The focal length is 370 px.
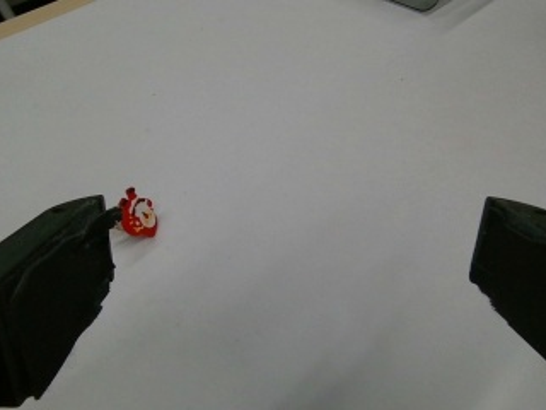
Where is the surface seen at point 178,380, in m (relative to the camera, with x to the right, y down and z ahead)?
(-0.040, 0.073, 0.153)

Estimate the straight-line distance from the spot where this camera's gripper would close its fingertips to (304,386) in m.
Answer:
0.08

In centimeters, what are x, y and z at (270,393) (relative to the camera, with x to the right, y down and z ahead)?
(-0.1, 7.6, 14.8)

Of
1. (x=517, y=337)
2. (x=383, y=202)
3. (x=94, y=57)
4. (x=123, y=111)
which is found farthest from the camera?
(x=94, y=57)

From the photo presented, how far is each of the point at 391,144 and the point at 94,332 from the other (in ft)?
0.62

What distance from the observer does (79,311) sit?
7.6 cm

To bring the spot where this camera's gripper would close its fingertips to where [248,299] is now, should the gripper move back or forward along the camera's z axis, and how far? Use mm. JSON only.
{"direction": "forward", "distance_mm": 61}

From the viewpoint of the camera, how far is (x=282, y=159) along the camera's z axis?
22.5 cm

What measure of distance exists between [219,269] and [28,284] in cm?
12.4

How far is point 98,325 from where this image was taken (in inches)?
6.71

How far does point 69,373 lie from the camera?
0.16 meters

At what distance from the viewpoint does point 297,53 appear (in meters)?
0.29

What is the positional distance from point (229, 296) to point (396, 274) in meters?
0.08

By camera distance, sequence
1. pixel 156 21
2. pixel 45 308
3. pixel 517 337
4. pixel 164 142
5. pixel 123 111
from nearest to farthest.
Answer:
pixel 45 308, pixel 517 337, pixel 164 142, pixel 123 111, pixel 156 21

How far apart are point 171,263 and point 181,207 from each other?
0.04 m

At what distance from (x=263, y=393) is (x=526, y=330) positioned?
4.05 inches

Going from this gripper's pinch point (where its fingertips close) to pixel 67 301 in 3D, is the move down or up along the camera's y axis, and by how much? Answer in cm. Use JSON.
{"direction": "down", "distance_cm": 1.7}

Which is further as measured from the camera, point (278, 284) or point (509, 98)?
point (509, 98)

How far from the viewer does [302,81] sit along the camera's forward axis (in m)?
0.27

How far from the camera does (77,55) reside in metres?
0.32

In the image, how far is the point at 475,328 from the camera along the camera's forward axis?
158 millimetres

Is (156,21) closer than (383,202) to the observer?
No

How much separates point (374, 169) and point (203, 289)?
11.6 cm

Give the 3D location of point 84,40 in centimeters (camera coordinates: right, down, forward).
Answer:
(-17.5, -15.3, 33.8)

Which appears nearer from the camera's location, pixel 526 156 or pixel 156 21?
pixel 526 156

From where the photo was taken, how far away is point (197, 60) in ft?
0.98

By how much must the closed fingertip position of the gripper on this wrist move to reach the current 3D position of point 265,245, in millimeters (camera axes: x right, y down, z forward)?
(-11, 19, 78)
